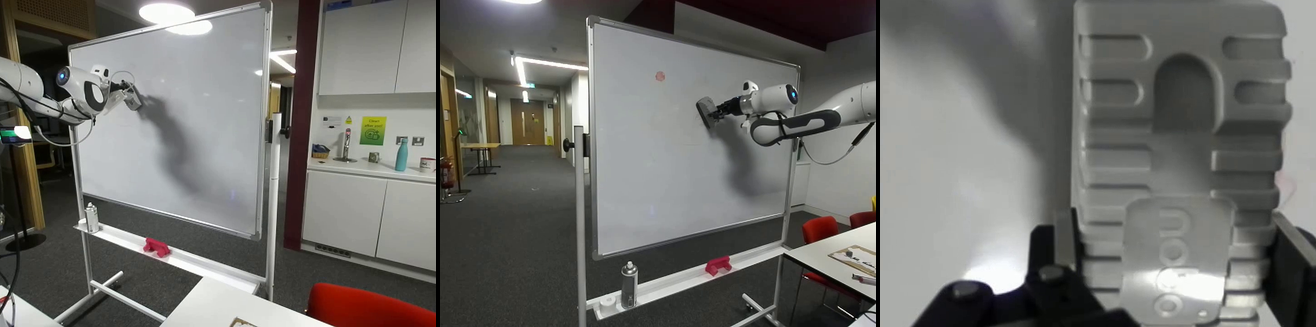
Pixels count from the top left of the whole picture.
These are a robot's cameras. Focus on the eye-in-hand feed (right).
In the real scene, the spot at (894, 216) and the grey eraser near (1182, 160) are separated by 11 centimetres, point to point.
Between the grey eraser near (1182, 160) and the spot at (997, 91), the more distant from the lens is the spot at (997, 91).
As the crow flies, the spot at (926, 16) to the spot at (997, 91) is 3 centimetres.
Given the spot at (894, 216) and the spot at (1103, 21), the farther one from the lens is the spot at (894, 216).
